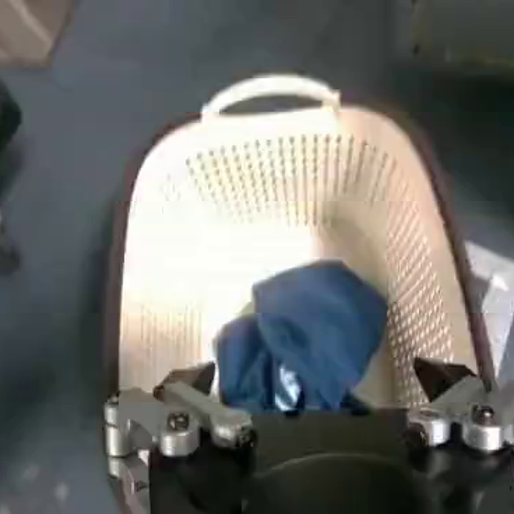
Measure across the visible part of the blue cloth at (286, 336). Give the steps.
True span ≈ 19.3 cm
Edges: (219, 339), (381, 333)
Span in pixels = sqrt((381 - 219)^2 + (339 - 333)^2) = 162 px
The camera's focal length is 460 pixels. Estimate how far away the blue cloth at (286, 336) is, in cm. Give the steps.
Distance from the camera = focal length * true span / span in pixels = 460 * 19.3 / 162 = 54.8 cm
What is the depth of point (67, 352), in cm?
60.7
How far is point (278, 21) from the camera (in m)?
0.855
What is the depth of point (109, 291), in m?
0.405
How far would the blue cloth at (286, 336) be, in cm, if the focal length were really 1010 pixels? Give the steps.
Distance from the camera = focal length * true span / span in pixels = 1010 * 19.3 / 162 = 120.3 cm
